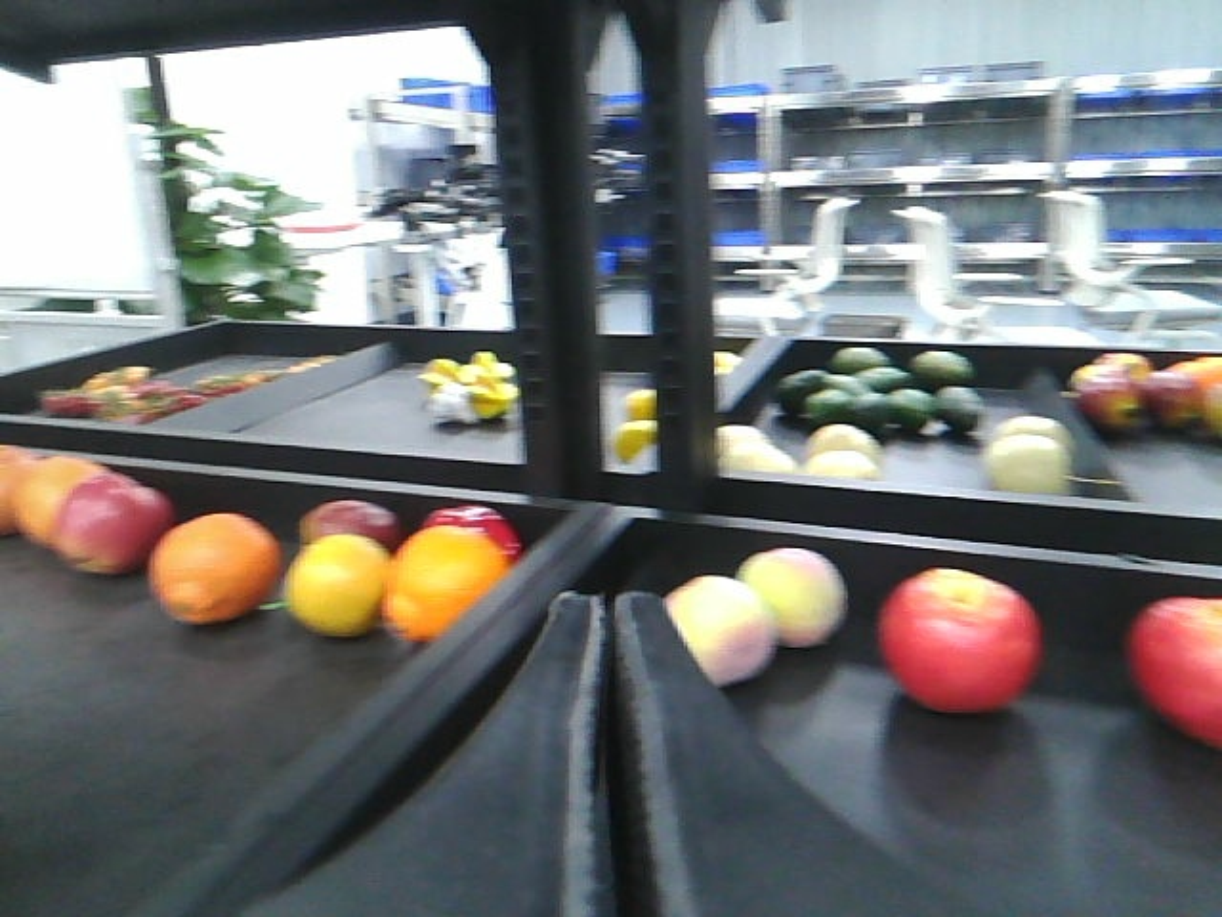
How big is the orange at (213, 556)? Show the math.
True span: about 9.1 cm
Endpoints: (209, 514), (221, 622)
Span in pixels = sqrt((221 - 209)^2 + (622 - 514)^2) = 109 px
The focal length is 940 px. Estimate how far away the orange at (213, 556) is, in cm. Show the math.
Depth = focal length * true span / span in pixels = 940 * 9.1 / 109 = 78.5 cm
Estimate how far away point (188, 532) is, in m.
0.797
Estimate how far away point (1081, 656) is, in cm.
70.2
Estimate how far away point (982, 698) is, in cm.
60.9
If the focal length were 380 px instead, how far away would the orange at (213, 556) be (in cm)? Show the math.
Depth = focal length * true span / span in pixels = 380 * 9.1 / 109 = 31.7 cm
